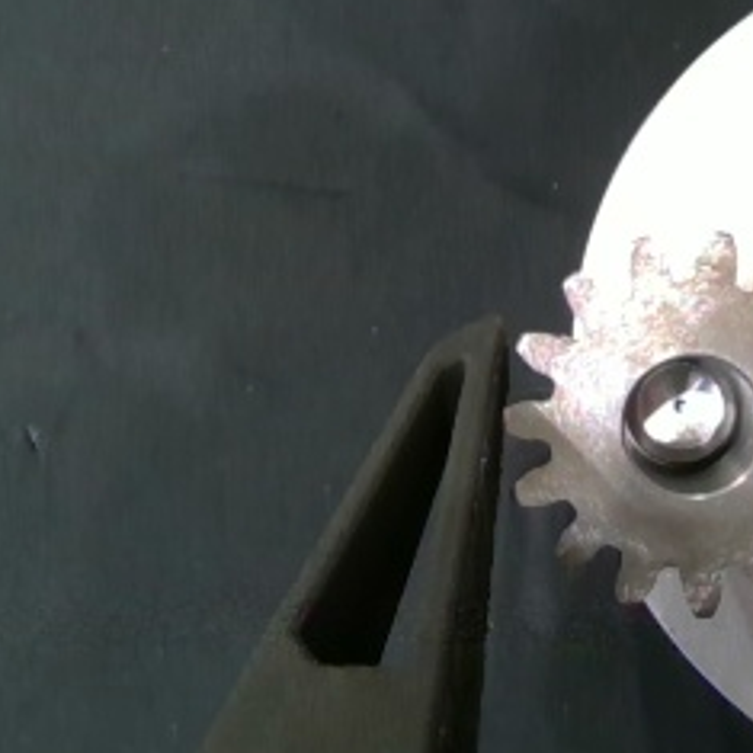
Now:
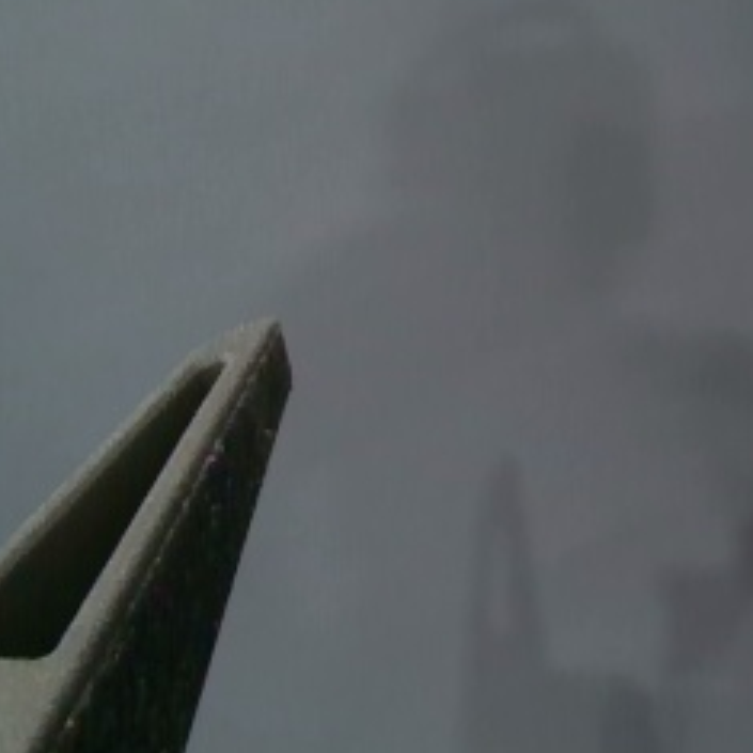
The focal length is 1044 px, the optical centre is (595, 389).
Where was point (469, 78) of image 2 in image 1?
out of view
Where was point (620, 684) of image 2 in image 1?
out of view
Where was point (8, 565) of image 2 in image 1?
on the gripper
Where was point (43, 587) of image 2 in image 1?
on the gripper
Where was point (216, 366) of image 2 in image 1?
on the gripper
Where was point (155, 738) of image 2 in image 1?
on the gripper
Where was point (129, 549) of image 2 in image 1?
on the gripper
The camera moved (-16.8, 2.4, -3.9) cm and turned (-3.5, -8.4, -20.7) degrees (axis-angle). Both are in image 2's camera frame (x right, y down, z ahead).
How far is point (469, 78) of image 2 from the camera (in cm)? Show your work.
Same point in image 1: out of view, so can't triangulate
Depth ~ 24.6 cm
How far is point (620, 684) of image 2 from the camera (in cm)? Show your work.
Same point in image 1: out of view, so can't triangulate
Depth ~ 22.4 cm
